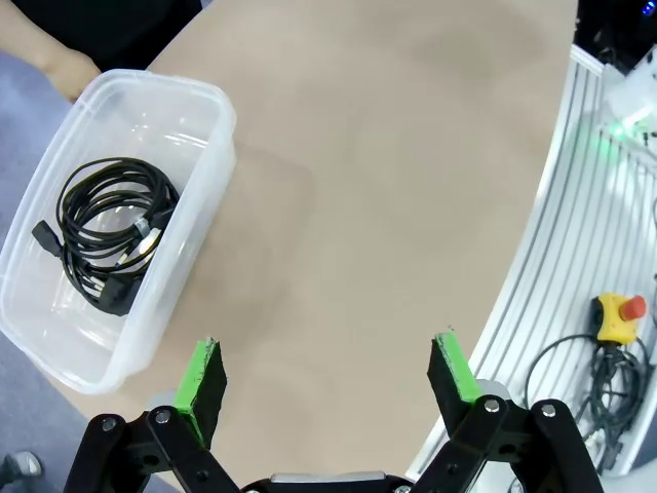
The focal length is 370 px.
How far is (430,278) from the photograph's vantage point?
414mm

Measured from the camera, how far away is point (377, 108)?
0.46 meters

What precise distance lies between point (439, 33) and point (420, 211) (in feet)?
1.02

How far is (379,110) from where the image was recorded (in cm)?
46.3

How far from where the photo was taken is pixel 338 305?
0.41m

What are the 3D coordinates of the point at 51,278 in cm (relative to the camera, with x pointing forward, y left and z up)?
(38.7, 35.4, -3.3)

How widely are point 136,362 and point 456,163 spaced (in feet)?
1.45

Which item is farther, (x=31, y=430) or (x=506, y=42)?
(x=31, y=430)

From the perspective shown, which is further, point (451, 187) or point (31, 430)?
point (31, 430)

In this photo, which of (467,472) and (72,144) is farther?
(72,144)

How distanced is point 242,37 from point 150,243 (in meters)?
0.36

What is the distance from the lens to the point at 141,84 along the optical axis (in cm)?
35.7

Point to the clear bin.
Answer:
[205, 221]

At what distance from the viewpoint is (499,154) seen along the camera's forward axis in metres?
0.45

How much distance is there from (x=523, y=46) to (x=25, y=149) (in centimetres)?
224.7

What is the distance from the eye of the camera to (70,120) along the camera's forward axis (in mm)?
343

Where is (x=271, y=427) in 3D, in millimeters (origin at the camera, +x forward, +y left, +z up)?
(378, 61, -192)

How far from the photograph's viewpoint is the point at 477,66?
483mm
